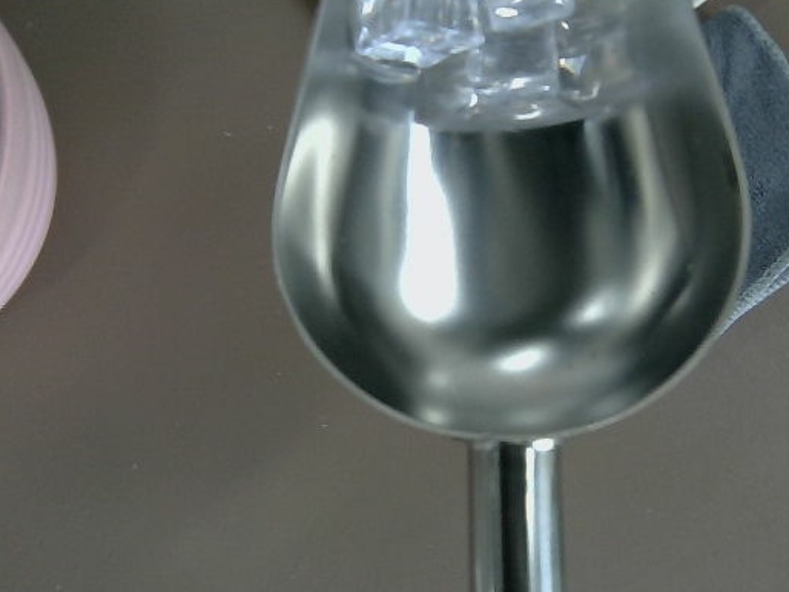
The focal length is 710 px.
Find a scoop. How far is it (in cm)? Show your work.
Pixel: (510, 281)
Opposite edges: (298, 323), (719, 323)
Apparent size = 719 - 298 = 421 px
Physical size: about 8.8 cm
Distance = focal length * physical size / apparent size = 710 * 8.8 / 421 = 14.8 cm
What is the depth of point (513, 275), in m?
0.138
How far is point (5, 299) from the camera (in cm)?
29.6
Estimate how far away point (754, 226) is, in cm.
34.0
